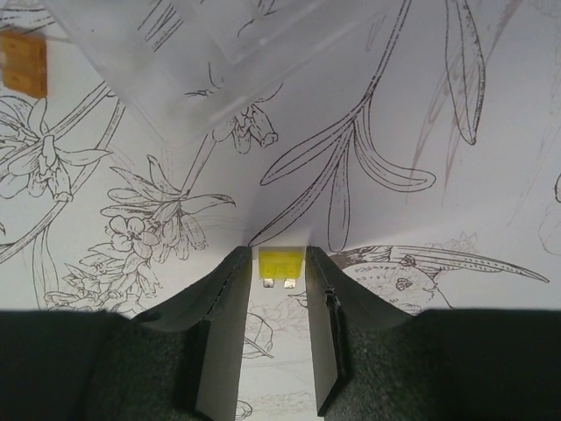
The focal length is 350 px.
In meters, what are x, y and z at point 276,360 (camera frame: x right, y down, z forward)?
(-0.004, 0.079, 0.183)

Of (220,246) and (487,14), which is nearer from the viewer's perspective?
(487,14)

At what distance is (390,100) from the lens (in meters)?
0.12

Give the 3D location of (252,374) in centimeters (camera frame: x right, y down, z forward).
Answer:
(-1.7, 8.9, 18.7)

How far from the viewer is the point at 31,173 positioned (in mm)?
132

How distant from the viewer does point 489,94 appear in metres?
0.12

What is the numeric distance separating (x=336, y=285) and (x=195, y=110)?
79mm

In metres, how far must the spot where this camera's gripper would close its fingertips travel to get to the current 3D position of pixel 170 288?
0.05

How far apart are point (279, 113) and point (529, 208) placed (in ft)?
0.38

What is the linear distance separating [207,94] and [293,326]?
0.12m

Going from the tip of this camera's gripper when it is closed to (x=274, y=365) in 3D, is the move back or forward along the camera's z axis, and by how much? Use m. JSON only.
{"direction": "forward", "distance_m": 0.035}

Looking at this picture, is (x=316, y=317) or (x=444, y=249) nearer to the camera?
(x=316, y=317)

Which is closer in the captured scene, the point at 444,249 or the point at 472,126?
the point at 472,126

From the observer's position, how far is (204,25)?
11.2 centimetres

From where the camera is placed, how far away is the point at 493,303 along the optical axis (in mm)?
171

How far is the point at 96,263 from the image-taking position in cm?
15.2

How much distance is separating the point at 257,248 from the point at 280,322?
44 millimetres

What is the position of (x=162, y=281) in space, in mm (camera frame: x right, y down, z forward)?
(-55, 32, 157)

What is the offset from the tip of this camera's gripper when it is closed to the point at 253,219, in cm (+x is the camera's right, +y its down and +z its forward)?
(-0.7, -1.5, -0.4)

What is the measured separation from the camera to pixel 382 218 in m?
0.15

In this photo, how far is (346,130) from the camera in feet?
0.42

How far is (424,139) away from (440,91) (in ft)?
0.06

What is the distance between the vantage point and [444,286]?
16.4 cm

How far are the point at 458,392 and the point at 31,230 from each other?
0.17 meters

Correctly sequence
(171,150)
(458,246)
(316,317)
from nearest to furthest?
(316,317) < (171,150) < (458,246)

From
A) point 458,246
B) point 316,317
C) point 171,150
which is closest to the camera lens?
point 316,317

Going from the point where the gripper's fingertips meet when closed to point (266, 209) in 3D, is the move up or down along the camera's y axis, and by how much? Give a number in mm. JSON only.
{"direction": "up", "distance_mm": 19}
